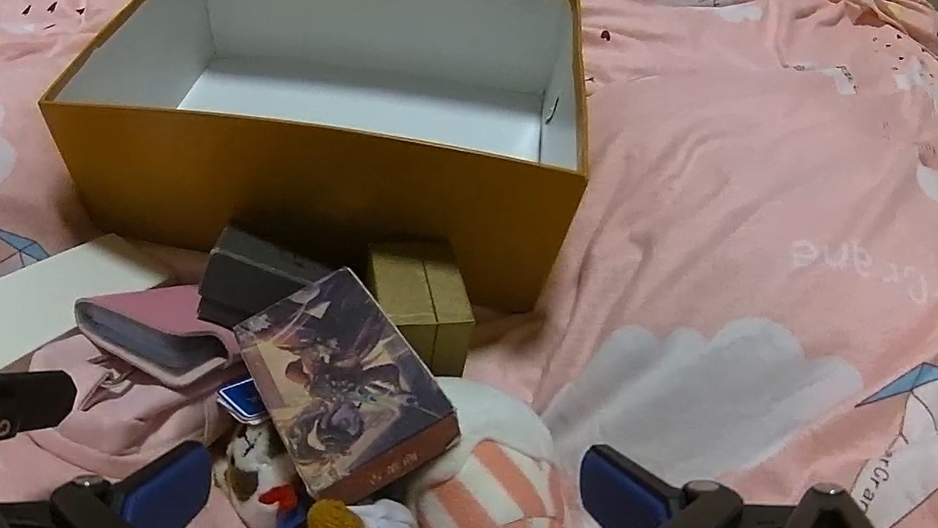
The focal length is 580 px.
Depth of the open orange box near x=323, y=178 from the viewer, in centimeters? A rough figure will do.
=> The open orange box near x=323, y=178 sits about 28cm away.
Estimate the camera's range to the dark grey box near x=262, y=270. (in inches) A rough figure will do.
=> Maybe 10in.
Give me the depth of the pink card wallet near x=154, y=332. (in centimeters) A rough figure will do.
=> Approximately 24cm.
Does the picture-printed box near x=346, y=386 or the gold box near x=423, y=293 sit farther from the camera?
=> It's the gold box.
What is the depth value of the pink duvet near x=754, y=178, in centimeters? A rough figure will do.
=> The depth is 27cm.
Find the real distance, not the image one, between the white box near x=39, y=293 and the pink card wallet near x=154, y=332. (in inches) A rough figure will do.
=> About 4in apart.
